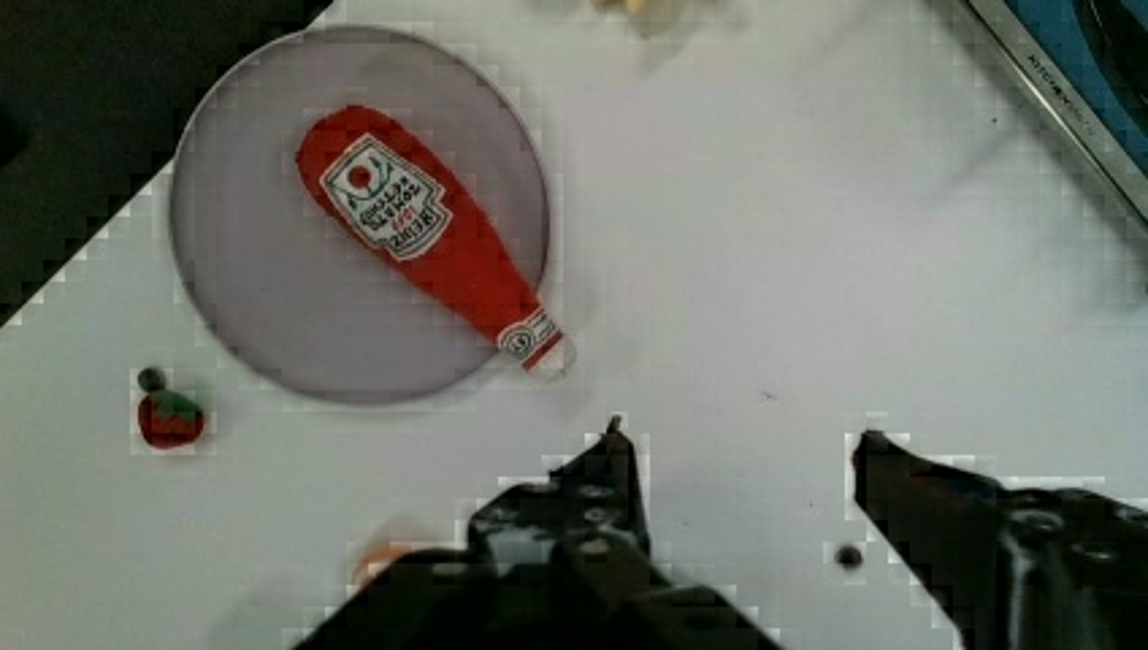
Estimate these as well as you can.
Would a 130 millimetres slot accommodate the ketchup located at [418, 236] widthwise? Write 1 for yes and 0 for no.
1
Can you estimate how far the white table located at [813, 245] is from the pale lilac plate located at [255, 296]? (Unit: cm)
~35.9 centimetres
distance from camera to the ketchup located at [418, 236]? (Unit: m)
~0.499 metres
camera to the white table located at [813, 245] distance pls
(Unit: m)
~0.544 metres
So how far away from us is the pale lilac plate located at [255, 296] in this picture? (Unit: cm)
~53.0 centimetres
